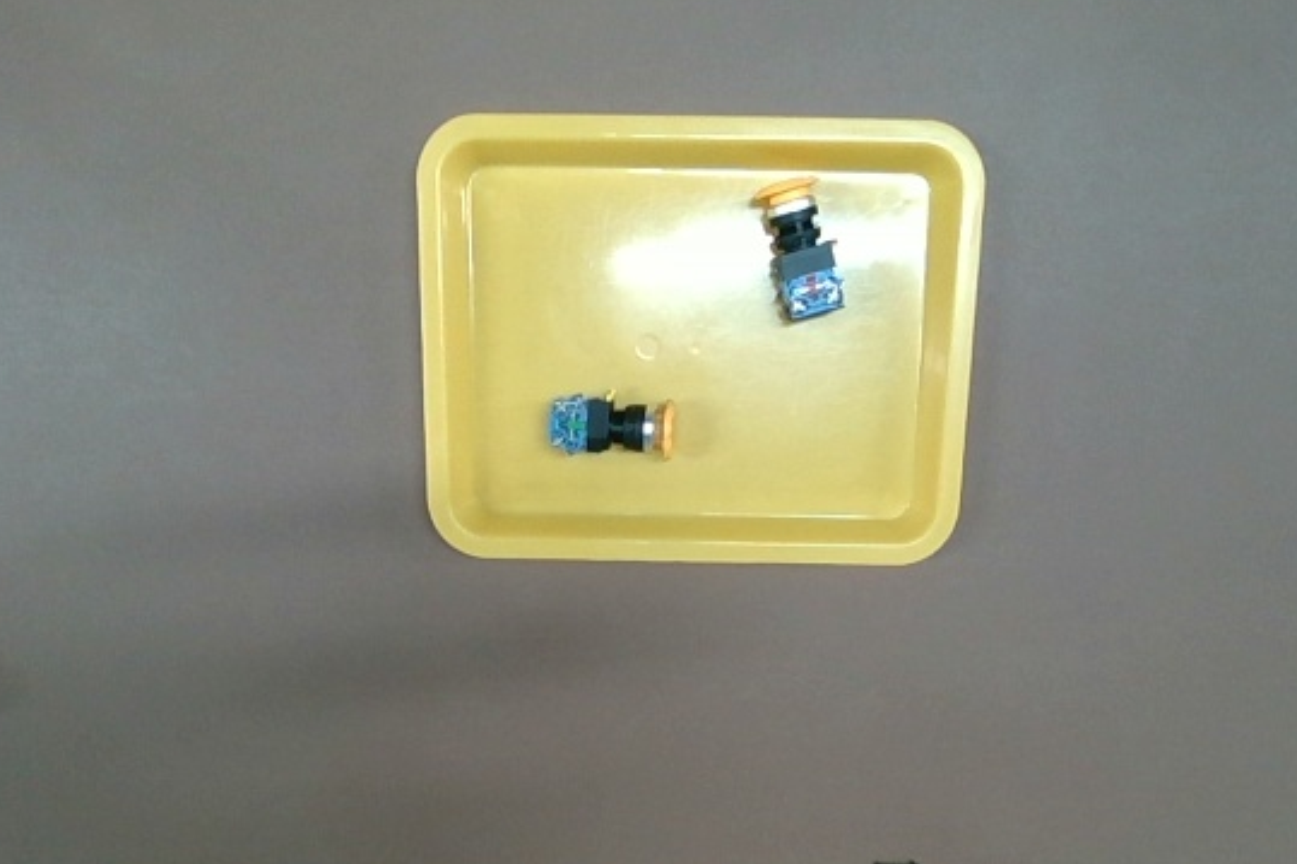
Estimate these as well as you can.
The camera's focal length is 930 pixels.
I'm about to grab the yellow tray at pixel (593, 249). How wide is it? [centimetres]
33.0 cm
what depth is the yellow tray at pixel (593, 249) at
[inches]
22.6 in
